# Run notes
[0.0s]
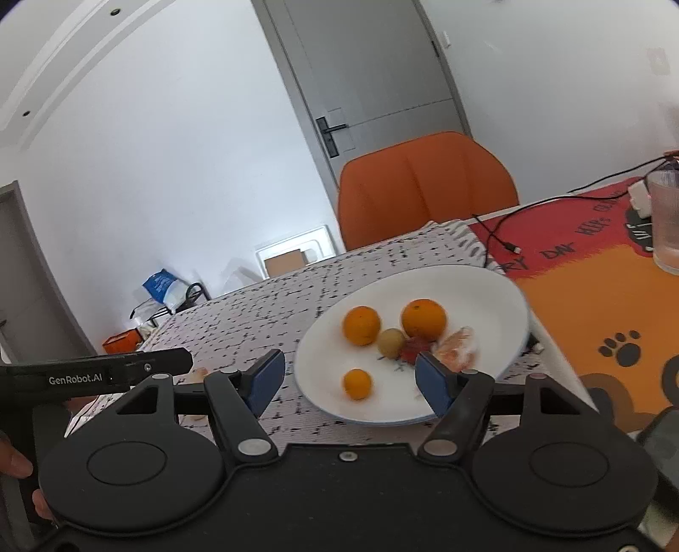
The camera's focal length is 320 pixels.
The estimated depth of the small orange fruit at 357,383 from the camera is 242 millimeters.
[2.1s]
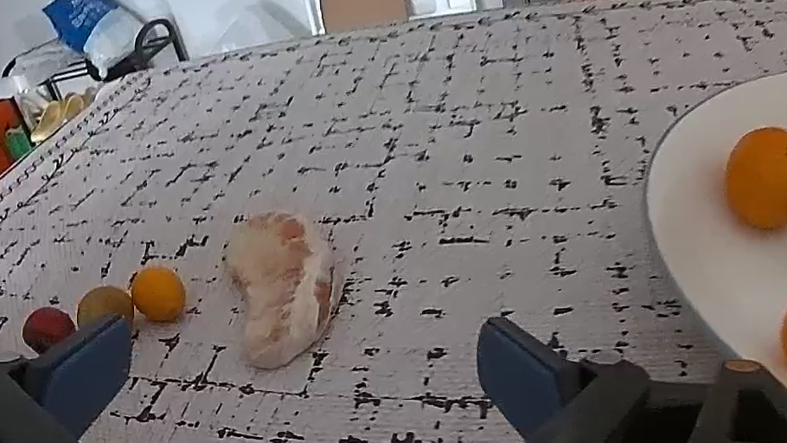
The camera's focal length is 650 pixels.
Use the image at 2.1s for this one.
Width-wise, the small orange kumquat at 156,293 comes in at 26 millimeters.
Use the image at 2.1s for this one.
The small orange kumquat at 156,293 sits 276 millimeters from the camera.
